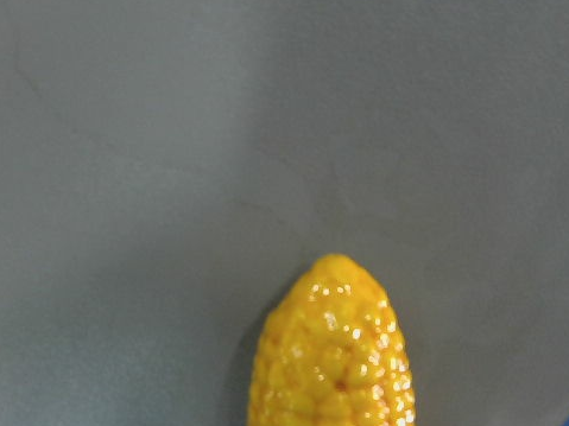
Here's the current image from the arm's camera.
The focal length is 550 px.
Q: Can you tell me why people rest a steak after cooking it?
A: Resting a steak helps it hold on to more of its juices when it is cut.
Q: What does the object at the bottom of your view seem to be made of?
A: It seems to be made of glossy plastic.
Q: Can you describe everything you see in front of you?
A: I see the tip of a shiny yellow ear of corn, which looks like a toy, coming in from the bottom of the view. It lies on a plain grey surface that is otherwise mostly empty. A tiny bit of something blue shows at the lower right edge.
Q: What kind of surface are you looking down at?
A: A plain grey surface
Q: What distance is the corn seen at (332, 395) from the camera at?
A: about 12.5 cm
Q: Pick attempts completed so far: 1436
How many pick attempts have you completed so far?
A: I have completed 1436 pick attempts so far.
